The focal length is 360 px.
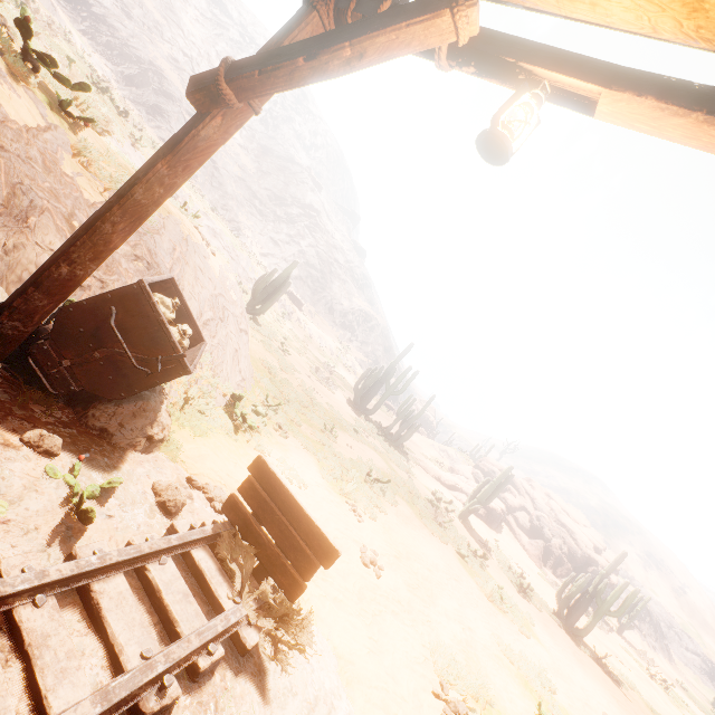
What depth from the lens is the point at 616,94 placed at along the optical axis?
1.93 meters

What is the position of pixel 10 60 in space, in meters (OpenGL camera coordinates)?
(-3.78, 3.24, -3.90)

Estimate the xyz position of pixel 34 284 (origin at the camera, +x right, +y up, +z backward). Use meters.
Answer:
(-2.66, 0.60, -2.95)

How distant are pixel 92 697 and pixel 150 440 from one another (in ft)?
8.19

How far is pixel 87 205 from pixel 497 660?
401 inches

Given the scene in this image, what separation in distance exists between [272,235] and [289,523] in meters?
50.8

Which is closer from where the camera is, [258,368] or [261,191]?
[258,368]

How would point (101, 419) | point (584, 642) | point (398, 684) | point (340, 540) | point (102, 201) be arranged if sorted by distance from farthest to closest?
point (584, 642), point (340, 540), point (102, 201), point (398, 684), point (101, 419)

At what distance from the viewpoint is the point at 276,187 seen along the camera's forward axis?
55.9 m

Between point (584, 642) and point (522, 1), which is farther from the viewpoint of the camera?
point (584, 642)

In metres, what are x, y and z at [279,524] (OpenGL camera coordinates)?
(-0.70, -1.51, -3.23)

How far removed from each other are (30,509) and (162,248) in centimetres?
446

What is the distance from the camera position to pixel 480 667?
5.67 m

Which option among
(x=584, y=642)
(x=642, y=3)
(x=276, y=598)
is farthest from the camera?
(x=584, y=642)

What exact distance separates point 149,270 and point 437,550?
991 centimetres

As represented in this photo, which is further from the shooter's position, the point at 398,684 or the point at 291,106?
the point at 291,106

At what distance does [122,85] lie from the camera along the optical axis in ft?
128

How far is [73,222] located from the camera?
4.09m

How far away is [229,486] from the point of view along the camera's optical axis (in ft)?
16.7

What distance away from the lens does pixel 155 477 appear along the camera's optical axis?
3680 millimetres

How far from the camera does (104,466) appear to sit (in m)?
3.20

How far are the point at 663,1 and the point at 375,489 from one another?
10.5 meters

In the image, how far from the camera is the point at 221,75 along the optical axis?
8.73 feet
